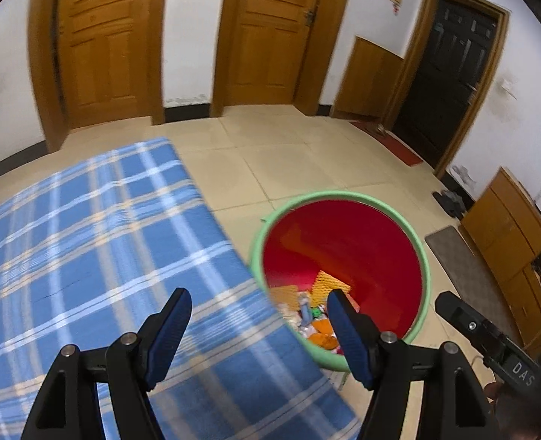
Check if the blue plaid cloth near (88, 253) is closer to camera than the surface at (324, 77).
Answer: Yes
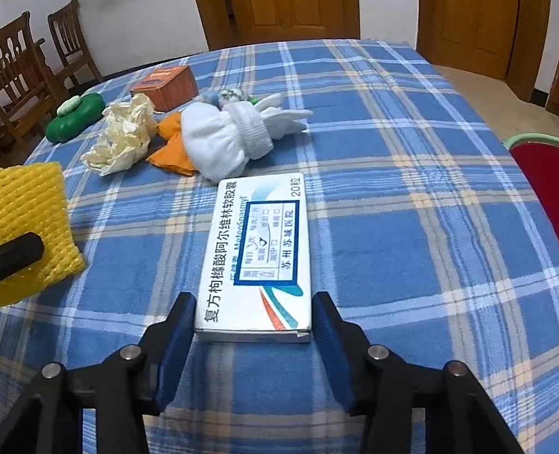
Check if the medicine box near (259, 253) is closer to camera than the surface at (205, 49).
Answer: Yes
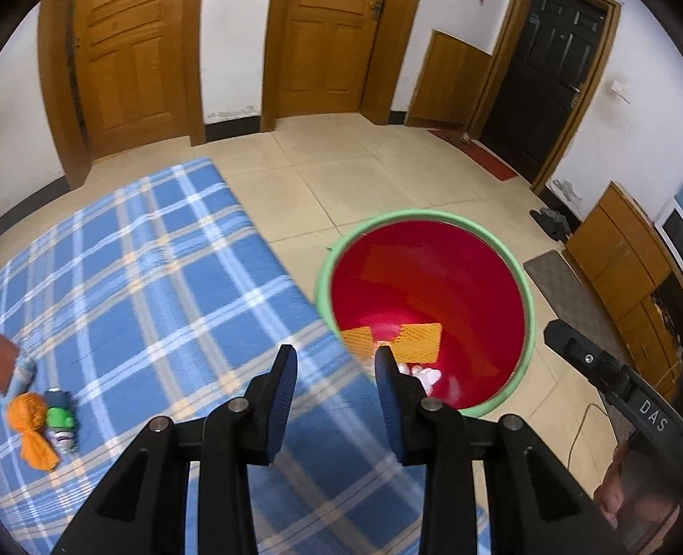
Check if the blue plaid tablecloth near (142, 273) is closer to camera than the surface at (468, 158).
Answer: Yes
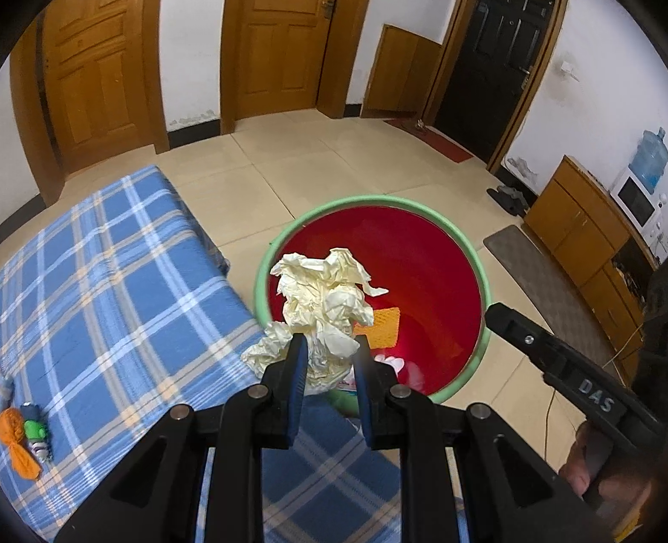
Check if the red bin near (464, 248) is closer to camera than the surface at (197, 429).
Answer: No
